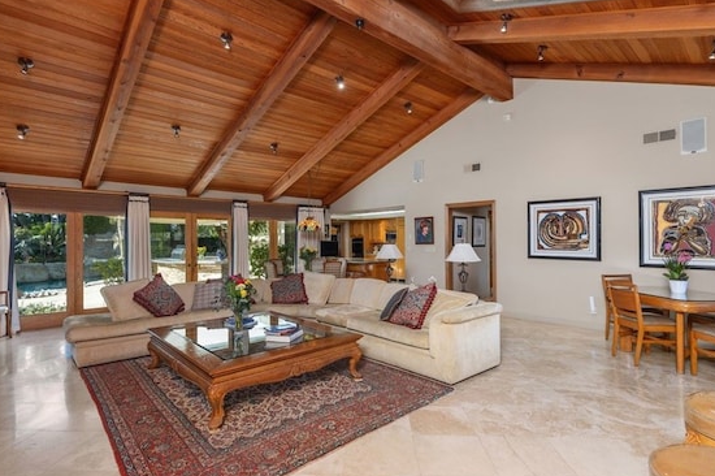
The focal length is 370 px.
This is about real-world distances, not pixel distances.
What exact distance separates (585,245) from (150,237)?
24.5 feet

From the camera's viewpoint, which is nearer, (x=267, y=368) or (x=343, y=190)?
(x=267, y=368)

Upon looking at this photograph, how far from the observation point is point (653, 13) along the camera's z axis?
135 inches

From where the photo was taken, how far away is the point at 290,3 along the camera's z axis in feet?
13.2

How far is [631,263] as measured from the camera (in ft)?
16.7

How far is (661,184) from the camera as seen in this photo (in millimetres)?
4816

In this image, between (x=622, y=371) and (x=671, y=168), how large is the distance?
2.77 m

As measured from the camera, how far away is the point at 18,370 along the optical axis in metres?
3.95

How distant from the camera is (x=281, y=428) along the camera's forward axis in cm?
261

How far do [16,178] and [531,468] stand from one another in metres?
7.76

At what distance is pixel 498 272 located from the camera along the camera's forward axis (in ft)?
21.2

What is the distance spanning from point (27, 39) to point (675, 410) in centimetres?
670

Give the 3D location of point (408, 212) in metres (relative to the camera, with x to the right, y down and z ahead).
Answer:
(1.08, -0.53, 7.89)

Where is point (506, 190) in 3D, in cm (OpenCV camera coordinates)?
(250, -80, 632)

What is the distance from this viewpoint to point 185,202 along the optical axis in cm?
761

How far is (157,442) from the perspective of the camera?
8.04 feet

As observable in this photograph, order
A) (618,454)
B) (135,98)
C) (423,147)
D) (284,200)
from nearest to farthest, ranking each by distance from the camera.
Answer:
(618,454) → (135,98) → (423,147) → (284,200)

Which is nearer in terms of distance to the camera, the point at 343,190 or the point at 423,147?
the point at 423,147

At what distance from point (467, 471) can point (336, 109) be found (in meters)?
5.48

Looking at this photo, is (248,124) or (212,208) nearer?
(248,124)

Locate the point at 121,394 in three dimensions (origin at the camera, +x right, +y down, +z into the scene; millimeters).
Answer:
(-2038, 1353, 3219)

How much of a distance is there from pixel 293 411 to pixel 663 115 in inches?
220

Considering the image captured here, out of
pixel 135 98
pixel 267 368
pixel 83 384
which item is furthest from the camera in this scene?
pixel 135 98
